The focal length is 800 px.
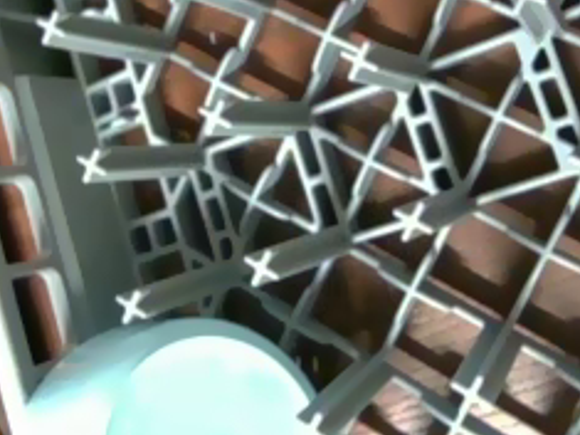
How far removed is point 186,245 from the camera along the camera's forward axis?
357 millimetres

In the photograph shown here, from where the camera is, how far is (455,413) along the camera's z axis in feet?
1.049

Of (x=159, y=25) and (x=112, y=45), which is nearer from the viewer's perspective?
(x=112, y=45)

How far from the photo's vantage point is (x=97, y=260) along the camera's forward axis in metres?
0.346

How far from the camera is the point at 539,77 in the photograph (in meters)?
0.296

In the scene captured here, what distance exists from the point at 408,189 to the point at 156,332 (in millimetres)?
115

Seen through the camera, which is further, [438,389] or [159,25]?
[159,25]

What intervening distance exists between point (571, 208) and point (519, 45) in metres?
0.063

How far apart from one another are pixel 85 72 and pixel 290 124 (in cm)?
11.6

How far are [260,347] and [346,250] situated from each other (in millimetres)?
55

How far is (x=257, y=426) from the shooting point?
0.933 ft

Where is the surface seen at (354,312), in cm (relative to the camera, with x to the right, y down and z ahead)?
(2.7, 3.9, 34.3)

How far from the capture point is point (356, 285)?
1.116 feet

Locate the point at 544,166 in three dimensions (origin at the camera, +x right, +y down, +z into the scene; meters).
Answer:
(0.097, -0.020, 0.305)

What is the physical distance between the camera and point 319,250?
0.296 metres

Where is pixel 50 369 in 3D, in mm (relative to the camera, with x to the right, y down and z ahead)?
(-90, 57, 308)

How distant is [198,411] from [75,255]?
9.6 centimetres

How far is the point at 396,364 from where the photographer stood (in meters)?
0.338

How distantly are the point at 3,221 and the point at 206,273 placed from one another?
98mm

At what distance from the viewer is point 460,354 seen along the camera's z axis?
0.329 m
